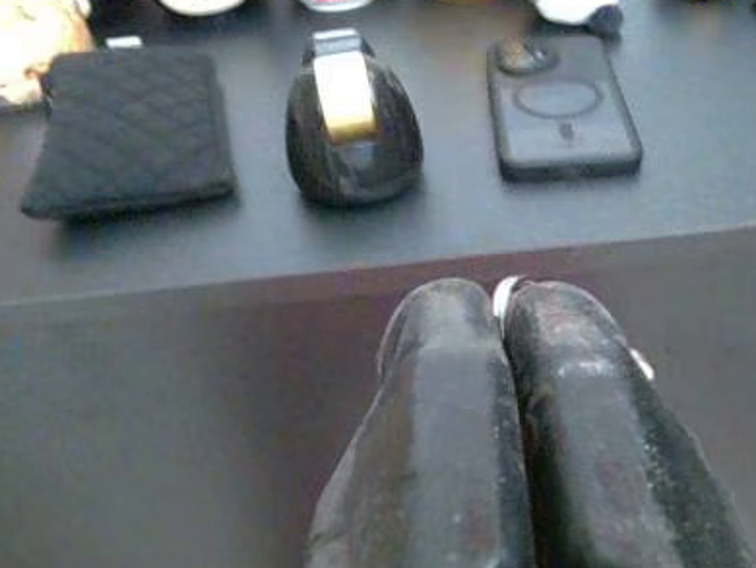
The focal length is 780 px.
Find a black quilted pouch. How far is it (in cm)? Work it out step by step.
Position in the image: (130, 132)
Edge pixels: (42, 142), (226, 113)
Size in pixels = sqrt((226 - 42)^2 + (142 - 113)^2) = 186 px
Physical size: about 9.8 cm
Distance = focal length * physical size / size in pixels = 780 * 9.8 / 186 = 41.1 cm
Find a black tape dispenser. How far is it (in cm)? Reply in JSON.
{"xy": [353, 132], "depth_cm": 37.4}
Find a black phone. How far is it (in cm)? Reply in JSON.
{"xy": [561, 109], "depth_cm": 42.7}
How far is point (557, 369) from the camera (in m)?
0.071
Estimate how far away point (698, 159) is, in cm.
39.8
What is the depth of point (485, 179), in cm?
40.1
